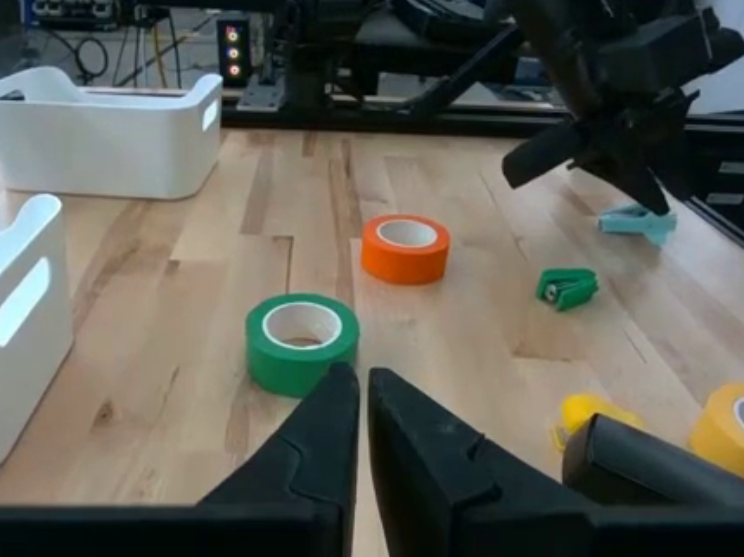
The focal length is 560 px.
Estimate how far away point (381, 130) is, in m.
0.69
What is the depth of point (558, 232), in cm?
46.8
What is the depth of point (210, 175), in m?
0.55
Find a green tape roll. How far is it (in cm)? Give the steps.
Location: (300, 324)
Endpoints: (246, 345), (355, 345)
Apparent size = 355 - 246 = 109 px
True size ≈ 5.6 cm
Depth = focal length × true size / apparent size = 560 × 5.6 / 109 = 28.8 cm
